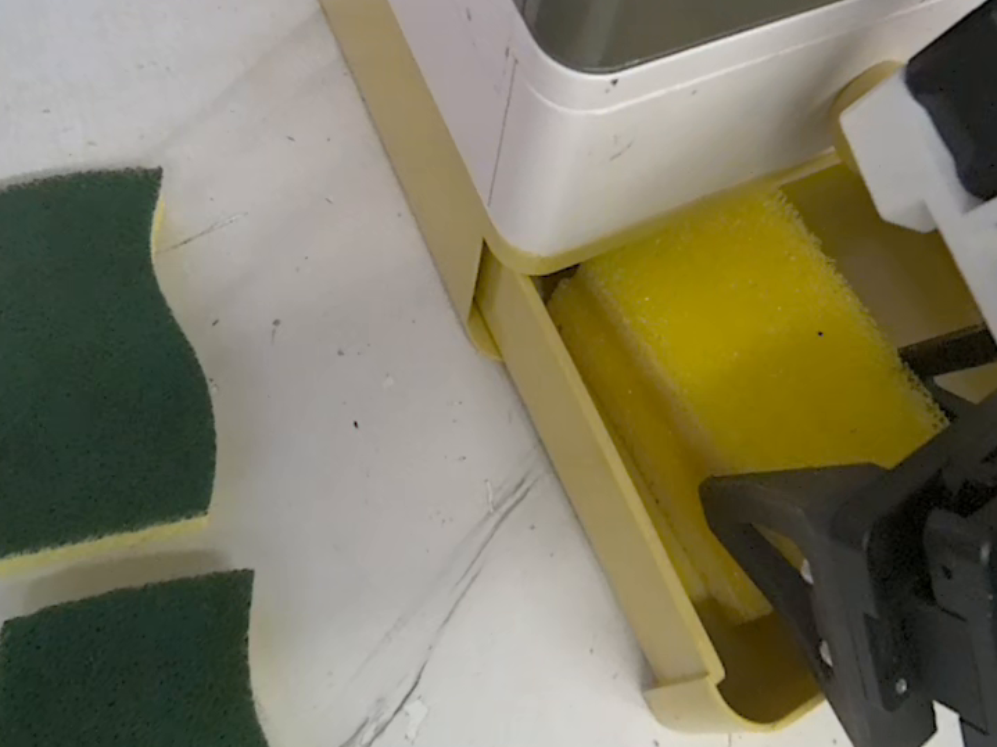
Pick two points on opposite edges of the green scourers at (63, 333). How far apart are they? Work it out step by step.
Actual span ≈ 11.2 cm
Endpoints: (41, 176), (93, 542)
Apparent span = √((93 − 41)² + (542 − 176)²) = 370 px
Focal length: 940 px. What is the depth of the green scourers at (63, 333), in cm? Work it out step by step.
Distance from the camera = focal length × actual span / apparent span = 940 × 11.2 / 370 = 28.5 cm
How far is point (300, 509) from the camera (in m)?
0.295
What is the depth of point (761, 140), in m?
0.250
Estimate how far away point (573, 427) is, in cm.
26.7
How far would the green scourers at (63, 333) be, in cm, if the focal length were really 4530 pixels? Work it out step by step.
Distance from the camera = focal length × actual span / apparent span = 4530 × 11.2 / 370 = 137.1 cm
